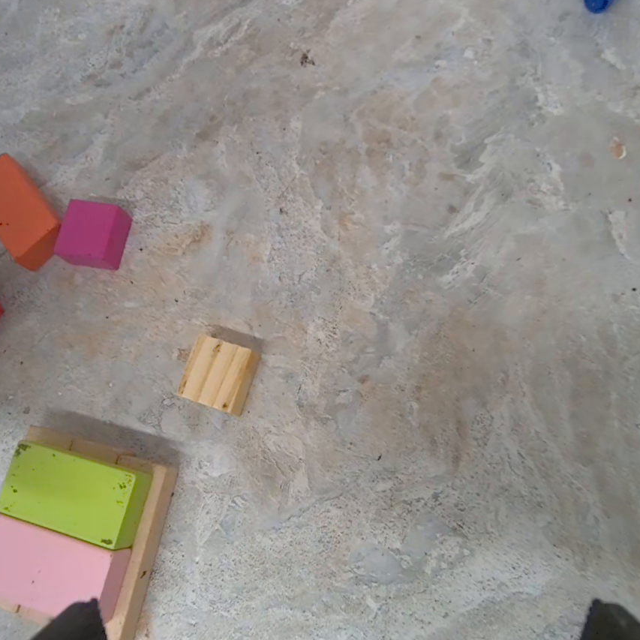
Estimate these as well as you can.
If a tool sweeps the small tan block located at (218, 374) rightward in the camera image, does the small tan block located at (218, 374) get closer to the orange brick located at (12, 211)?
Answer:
No.
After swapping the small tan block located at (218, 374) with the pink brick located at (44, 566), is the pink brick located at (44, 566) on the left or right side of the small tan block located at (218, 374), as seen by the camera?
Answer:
Right.
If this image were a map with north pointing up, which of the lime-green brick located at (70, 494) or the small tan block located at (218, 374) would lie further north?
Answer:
The small tan block.
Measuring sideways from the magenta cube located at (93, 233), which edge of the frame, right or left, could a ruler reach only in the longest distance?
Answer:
Right.
